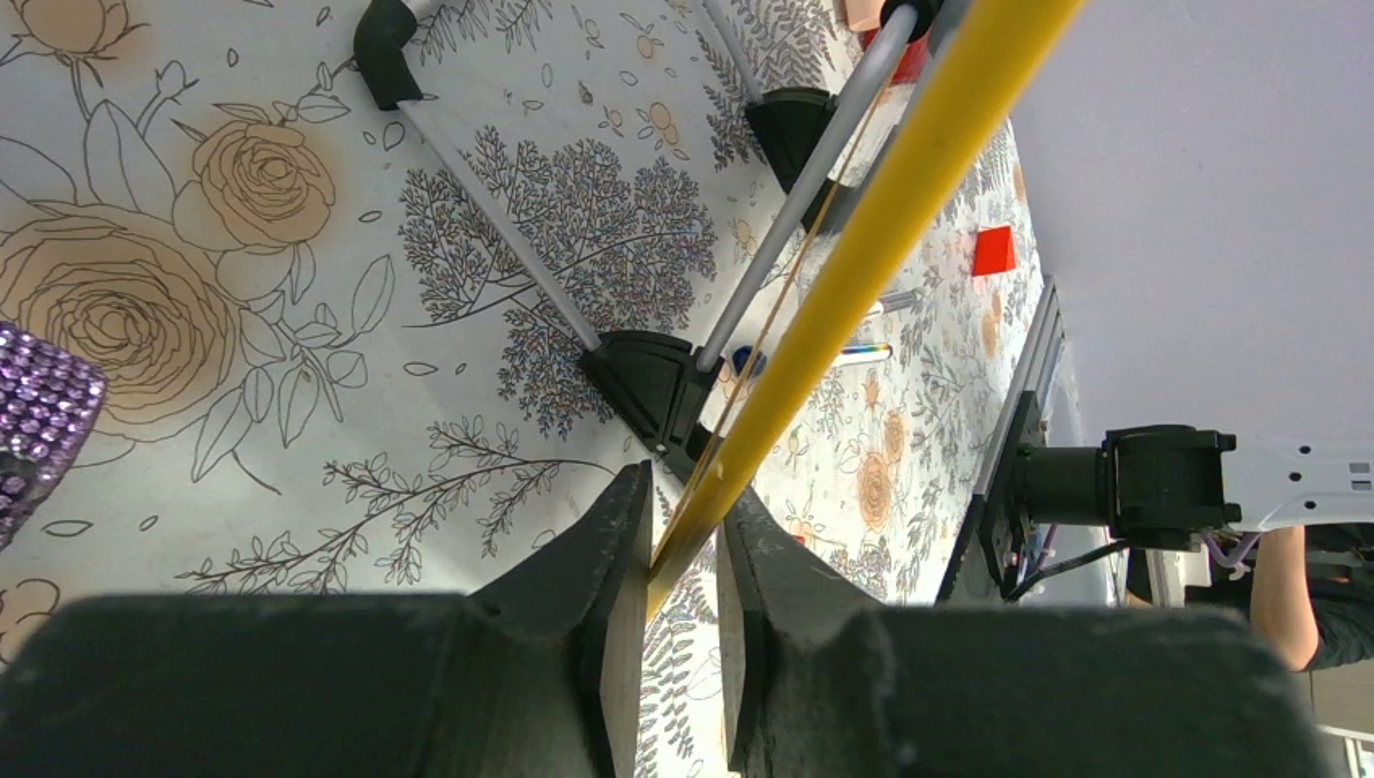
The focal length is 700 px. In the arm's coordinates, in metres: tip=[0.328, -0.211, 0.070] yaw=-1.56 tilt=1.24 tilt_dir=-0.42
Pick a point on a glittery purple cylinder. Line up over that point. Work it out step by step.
Glittery purple cylinder: at (44, 430)
Where the gripper would land: (504, 488)
Gap right in the image ≈ -0.099 m
Gap up in the image ≈ 0.004 m
Image right, in the arm's axes = (cos(yaw), sin(yaw)) = (cos(-1.56), sin(-1.56)) = (0.011, -1.000)
Image up, in the arm's axes = (-sin(yaw), cos(yaw)) = (1.000, 0.011)
Move = gap right * image right + gap up * image up = -0.099 * (0.011, -1.000) + 0.004 * (1.000, 0.011) = (0.003, 0.099) m
Goal = tip + move = (0.328, -0.211) + (0.003, 0.099) = (0.331, -0.112) m
Length of the move = sqrt(0.003^2 + 0.099^2) = 0.099 m
Lined up before moving (within 0.02 m)? 0.099 >= 0.02, so no
